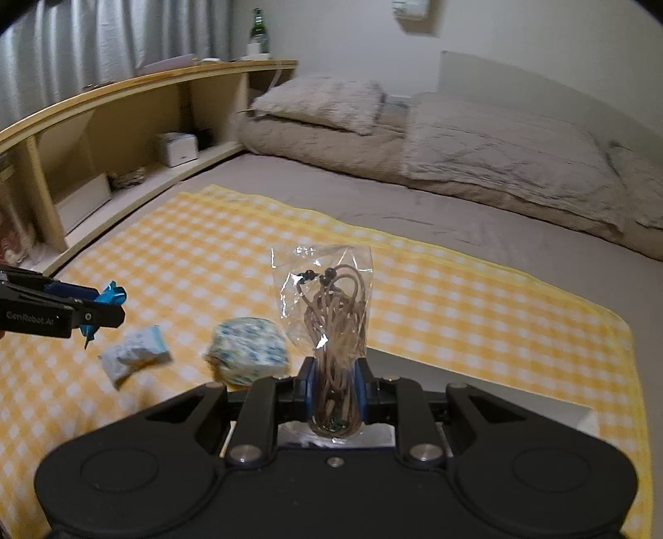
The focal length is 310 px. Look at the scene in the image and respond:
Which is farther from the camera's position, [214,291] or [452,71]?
[452,71]

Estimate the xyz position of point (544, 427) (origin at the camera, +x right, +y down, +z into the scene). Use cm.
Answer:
(4.9, 3.3, 5.6)

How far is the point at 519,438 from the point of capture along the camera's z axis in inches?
2.16

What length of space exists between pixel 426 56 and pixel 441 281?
0.919m

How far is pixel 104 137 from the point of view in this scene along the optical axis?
0.595 m

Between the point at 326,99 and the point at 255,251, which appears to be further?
the point at 326,99

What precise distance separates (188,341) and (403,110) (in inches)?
36.20

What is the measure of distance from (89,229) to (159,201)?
0.191m

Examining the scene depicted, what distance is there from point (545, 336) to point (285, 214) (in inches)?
21.13

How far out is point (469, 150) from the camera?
72.1 centimetres

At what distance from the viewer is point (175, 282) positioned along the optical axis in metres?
0.444

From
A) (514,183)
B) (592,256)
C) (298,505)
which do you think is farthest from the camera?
(514,183)

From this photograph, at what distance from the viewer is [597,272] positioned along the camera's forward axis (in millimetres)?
530

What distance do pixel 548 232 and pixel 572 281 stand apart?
0.209 meters

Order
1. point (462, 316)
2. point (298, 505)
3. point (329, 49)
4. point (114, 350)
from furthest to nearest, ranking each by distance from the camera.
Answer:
point (329, 49) > point (462, 316) > point (114, 350) > point (298, 505)

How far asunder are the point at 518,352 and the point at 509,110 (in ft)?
2.820

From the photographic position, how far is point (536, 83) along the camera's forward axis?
75.1 centimetres

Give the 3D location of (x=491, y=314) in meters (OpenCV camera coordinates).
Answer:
(0.232, 0.041, 0.429)

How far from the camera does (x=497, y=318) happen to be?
424 mm

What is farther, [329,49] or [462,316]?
[329,49]

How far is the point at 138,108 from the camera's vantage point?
0.679 m

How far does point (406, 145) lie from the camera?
0.780 m

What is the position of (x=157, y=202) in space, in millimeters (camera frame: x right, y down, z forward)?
(-436, -205, 626)
